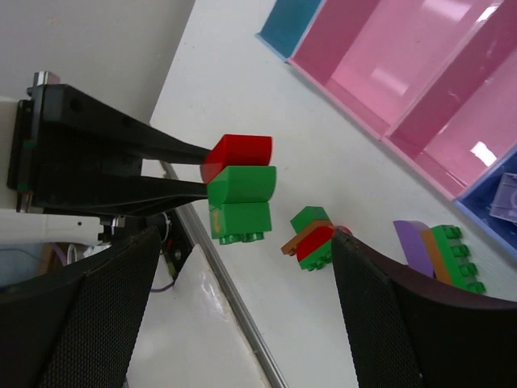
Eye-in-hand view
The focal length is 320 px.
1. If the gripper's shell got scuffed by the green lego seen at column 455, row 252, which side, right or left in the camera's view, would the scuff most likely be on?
right
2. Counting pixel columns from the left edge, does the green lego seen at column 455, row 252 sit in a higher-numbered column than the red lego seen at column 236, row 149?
yes
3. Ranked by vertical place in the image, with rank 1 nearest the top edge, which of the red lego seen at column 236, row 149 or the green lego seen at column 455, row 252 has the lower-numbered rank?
the red lego
